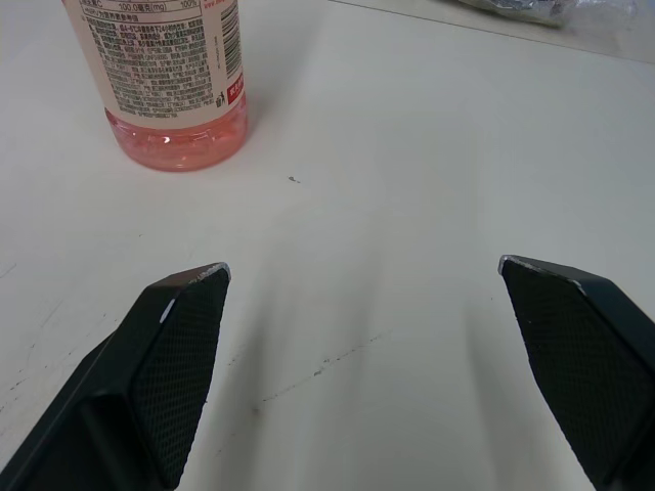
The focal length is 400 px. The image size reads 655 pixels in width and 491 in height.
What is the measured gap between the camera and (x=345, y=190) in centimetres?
18.2

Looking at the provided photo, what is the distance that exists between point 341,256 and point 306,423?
64mm

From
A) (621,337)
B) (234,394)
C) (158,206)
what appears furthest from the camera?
(158,206)

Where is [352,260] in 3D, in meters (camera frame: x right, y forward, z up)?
(0.010, 0.160, -0.007)

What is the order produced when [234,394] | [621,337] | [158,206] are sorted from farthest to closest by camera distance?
[158,206] → [234,394] → [621,337]

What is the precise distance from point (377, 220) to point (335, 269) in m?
0.032

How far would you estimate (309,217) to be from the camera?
0.561ft

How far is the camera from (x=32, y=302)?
0.137 m

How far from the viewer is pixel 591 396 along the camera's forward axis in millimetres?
69

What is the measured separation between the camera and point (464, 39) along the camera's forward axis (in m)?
0.282

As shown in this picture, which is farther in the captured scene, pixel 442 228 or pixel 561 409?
pixel 442 228

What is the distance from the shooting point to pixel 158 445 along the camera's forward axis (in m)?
0.063

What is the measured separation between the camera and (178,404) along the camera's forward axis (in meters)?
0.070

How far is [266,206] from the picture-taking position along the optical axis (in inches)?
6.78

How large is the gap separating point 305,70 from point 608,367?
218 millimetres

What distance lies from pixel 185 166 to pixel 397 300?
107mm

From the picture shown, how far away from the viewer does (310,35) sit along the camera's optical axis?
261 millimetres

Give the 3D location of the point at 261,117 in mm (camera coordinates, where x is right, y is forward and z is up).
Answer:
(-34, 206, 64)

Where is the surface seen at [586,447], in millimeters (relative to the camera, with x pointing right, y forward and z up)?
(46, 71, -37)

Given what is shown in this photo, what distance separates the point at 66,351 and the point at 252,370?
0.061 m

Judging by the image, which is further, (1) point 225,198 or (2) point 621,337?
(1) point 225,198

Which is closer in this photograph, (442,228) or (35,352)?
(35,352)

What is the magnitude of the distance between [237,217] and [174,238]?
0.026m
